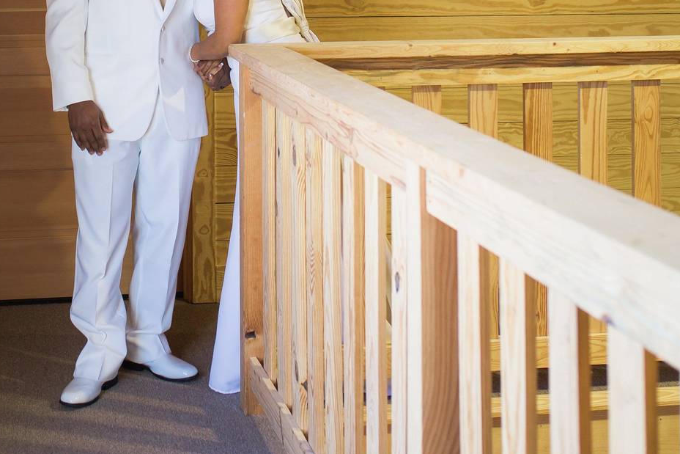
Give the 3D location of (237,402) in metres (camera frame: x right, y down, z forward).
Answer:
(-0.26, 0.44, 2.33)

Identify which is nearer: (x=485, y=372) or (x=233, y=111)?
(x=485, y=372)

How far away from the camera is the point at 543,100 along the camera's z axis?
2160 mm

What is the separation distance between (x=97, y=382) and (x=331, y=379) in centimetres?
108

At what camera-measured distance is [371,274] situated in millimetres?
1204

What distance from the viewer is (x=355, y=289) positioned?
4.27ft

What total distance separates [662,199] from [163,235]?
1785 millimetres

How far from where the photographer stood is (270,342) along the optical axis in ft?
6.46

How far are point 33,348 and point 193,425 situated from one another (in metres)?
0.77

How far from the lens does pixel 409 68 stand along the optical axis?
2102mm

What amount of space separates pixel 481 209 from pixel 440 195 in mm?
119

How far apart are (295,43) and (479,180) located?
137 cm

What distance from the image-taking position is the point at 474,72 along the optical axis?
6.93 ft

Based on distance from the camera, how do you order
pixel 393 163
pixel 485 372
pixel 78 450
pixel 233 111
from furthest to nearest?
pixel 233 111, pixel 78 450, pixel 393 163, pixel 485 372

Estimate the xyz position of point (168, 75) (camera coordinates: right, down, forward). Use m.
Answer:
(-0.42, -0.37, 2.29)

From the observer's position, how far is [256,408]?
2236 mm

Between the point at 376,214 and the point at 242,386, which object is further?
the point at 242,386

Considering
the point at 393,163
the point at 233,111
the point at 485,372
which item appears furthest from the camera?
the point at 233,111

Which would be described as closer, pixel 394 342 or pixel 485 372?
pixel 485 372

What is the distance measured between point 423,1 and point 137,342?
1.47 meters

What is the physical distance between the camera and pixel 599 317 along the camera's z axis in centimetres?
60

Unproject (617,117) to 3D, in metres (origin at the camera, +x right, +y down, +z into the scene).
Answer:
(0.96, -0.38, 3.21)

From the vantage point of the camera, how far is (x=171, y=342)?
9.20ft
